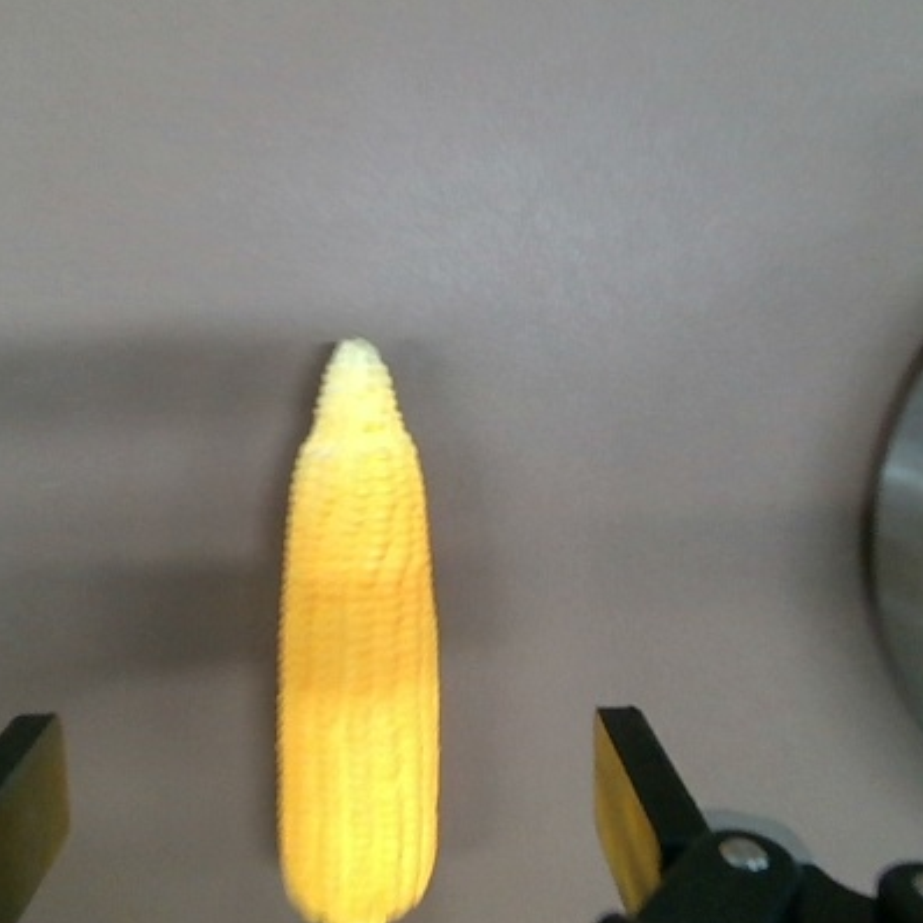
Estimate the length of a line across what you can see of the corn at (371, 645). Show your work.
Actual span ≈ 4.5 cm
Edges: (280, 645), (435, 645)
Apparent span = 435 − 280 = 155 px
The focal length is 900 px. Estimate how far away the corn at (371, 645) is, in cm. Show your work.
Distance from the camera = focal length × actual span ÷ apparent span = 900 × 4.5 ÷ 155 = 26.1 cm
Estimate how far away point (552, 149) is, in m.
0.28
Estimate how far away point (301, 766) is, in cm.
25.7
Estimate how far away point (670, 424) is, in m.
0.30
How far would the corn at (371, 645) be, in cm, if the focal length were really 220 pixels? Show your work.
Distance from the camera = focal length × actual span ÷ apparent span = 220 × 4.5 ÷ 155 = 6.4 cm
